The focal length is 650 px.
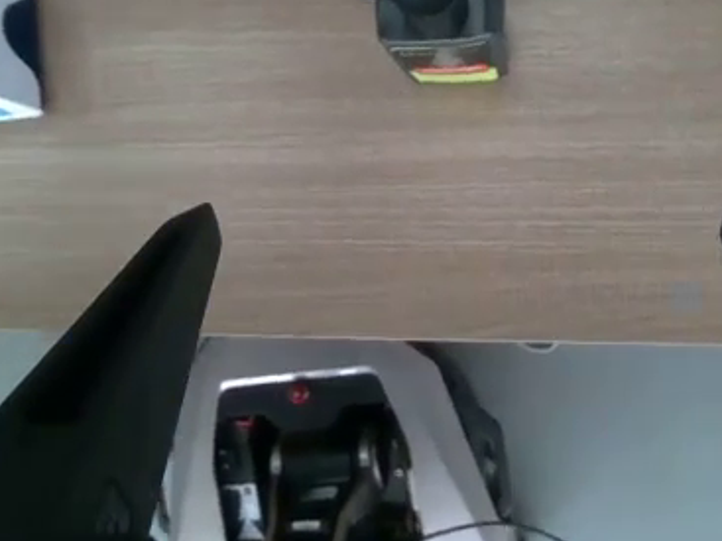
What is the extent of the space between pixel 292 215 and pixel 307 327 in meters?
0.077

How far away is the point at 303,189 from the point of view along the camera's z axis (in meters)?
0.436

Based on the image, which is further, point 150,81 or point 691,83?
point 150,81

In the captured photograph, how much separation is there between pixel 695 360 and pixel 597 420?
0.199 metres

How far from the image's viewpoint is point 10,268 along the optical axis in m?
0.495

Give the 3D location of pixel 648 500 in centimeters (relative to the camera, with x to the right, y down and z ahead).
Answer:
(51.0, 40.9, 110.2)

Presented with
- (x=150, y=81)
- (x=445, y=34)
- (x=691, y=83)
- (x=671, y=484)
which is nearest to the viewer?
(x=445, y=34)

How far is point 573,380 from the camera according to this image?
1.128 meters

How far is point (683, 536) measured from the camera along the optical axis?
1089 mm

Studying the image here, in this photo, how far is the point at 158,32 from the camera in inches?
17.90

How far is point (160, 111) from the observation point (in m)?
0.458

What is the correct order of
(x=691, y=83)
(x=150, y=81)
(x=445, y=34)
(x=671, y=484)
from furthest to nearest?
(x=671, y=484) > (x=150, y=81) > (x=691, y=83) > (x=445, y=34)

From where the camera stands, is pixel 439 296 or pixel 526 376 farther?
pixel 526 376

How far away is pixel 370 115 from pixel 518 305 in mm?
157

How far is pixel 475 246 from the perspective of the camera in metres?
0.410

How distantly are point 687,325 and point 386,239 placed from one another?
19.8 cm

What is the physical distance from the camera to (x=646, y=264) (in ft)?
1.266

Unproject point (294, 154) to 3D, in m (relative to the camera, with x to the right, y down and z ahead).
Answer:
(-0.044, -0.078, 0.436)

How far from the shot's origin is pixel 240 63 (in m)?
0.441

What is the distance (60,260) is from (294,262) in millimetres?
178

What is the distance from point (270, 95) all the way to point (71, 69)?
0.152 metres

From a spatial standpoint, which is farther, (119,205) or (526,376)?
(526,376)

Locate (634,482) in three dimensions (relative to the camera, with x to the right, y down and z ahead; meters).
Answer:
(0.487, 0.378, 1.107)
